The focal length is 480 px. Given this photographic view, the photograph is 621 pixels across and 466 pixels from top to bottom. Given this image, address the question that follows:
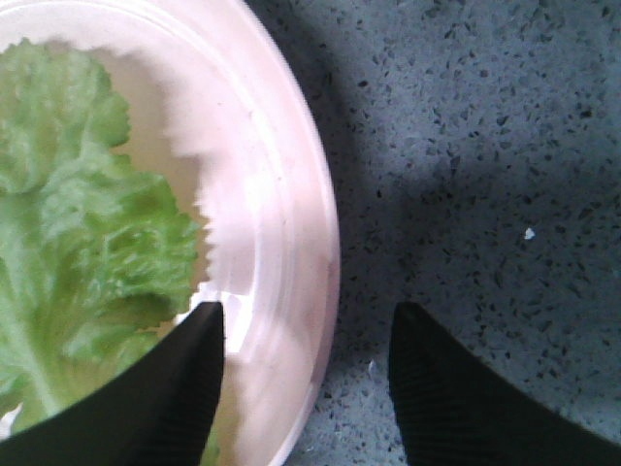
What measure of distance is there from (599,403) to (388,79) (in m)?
0.11

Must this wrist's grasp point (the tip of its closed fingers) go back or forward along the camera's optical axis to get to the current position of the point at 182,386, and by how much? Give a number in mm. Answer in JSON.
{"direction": "back", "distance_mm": 37}

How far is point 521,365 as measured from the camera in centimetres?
13.8

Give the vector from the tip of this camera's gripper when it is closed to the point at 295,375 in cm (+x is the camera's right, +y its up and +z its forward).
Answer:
(-0.4, -1.4, 1.3)

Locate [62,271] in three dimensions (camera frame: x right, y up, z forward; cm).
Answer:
(-7.3, -1.6, 14.4)

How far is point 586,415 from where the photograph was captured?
135 millimetres

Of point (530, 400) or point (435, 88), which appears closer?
point (530, 400)

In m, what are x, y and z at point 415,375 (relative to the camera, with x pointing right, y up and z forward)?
(0.022, -0.032, 0.100)

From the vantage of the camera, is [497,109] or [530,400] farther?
[497,109]

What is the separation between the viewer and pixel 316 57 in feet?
0.46

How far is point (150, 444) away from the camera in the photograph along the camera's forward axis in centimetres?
6.7

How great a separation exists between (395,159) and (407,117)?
12 mm

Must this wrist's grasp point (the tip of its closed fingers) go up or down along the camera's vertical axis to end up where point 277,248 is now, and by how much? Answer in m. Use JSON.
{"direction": "up", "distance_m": 0.021}

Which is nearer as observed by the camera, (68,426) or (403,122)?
(68,426)

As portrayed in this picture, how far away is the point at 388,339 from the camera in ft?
0.48

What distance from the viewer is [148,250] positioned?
148mm

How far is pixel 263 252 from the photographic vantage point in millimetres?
141

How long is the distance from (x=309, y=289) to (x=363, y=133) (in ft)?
0.16

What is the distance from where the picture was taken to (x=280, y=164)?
0.13m

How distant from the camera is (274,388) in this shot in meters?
0.14

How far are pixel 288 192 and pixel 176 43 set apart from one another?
0.180ft

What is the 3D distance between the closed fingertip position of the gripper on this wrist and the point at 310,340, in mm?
8

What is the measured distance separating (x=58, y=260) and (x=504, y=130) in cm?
13.3

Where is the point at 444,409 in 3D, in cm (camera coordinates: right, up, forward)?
(2.3, -3.3, 8.3)

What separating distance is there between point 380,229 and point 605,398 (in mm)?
77
